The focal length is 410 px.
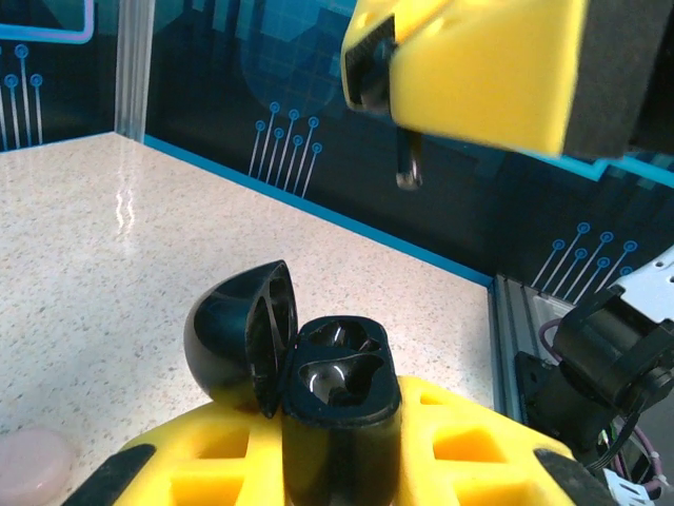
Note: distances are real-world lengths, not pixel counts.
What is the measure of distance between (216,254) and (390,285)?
0.765 ft

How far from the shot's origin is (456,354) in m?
0.473

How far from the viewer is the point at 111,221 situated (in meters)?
0.498

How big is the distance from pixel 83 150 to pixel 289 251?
0.377 metres

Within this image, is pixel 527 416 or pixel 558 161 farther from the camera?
pixel 558 161

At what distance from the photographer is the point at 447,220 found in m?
0.687

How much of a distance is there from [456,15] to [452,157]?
23.37 inches

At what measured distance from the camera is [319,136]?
695mm

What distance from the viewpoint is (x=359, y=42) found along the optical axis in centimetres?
9.4

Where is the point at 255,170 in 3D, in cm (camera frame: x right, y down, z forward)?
(-15.0, -15.1, 75.7)

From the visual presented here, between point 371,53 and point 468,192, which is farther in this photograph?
point 468,192

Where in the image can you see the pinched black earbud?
(405,167)

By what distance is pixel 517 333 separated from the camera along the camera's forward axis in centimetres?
55.1

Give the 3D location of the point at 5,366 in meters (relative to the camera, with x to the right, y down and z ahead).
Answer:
(-0.246, 0.085, 0.302)

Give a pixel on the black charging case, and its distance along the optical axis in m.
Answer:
[332,390], 0.072 m

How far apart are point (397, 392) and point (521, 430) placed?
0.83 inches

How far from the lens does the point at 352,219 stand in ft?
2.409

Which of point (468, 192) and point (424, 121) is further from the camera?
point (468, 192)

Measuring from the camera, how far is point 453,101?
0.281 feet
